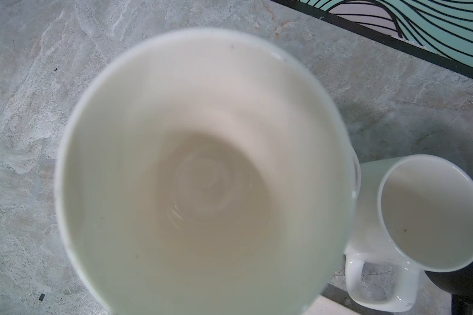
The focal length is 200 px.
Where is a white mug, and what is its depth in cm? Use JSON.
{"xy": [421, 180], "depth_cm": 17.3}
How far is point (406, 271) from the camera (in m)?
0.153
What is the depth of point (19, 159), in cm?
25.1
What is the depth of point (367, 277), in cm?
22.5
